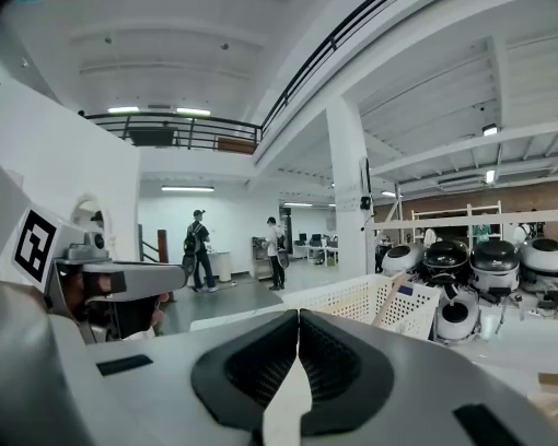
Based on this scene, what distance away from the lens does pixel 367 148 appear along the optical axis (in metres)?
2.295

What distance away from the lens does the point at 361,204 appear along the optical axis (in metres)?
1.157

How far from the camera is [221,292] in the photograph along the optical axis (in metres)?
3.209

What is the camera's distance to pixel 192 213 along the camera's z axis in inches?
156.76

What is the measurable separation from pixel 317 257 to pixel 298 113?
192.85 inches

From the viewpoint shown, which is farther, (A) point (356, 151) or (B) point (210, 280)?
(B) point (210, 280)

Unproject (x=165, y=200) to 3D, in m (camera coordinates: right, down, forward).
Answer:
(-2.813, -0.556, 3.754)

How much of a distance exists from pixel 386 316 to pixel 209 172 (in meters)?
3.377

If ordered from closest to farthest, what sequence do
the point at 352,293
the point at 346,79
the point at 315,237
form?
the point at 352,293
the point at 346,79
the point at 315,237

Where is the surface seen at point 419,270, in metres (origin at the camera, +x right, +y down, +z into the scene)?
(0.975, 0.336, 0.889)

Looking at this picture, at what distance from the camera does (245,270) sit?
440.6cm

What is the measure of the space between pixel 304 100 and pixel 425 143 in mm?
2323

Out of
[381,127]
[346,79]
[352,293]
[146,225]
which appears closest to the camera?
[352,293]

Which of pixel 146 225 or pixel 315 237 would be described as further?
pixel 315 237

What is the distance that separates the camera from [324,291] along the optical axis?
44.4 centimetres

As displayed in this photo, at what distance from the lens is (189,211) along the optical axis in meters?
3.968

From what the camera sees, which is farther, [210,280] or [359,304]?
[210,280]

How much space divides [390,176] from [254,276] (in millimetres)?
4021

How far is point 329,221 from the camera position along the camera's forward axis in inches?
213.30

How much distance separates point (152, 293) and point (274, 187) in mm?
4827

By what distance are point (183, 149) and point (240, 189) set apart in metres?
1.839

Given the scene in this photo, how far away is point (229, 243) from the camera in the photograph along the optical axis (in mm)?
4287

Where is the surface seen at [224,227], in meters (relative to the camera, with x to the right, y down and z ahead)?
(-1.413, 0.126, 4.268)
